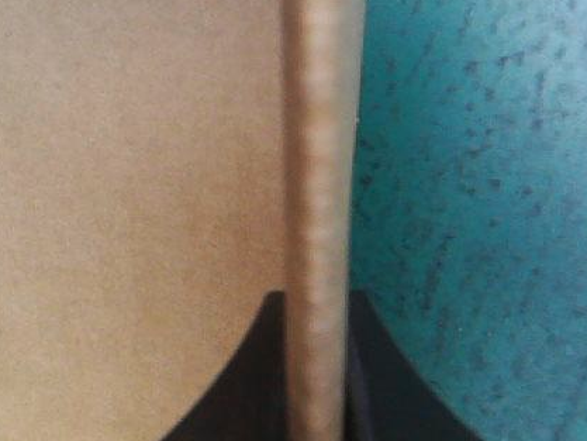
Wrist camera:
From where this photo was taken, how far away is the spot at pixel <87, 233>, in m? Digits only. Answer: 0.185
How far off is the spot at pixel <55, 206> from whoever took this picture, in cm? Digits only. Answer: 18.3
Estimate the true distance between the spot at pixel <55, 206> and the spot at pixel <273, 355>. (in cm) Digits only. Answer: 10.7
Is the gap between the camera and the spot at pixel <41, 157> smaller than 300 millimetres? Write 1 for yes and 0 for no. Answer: 1
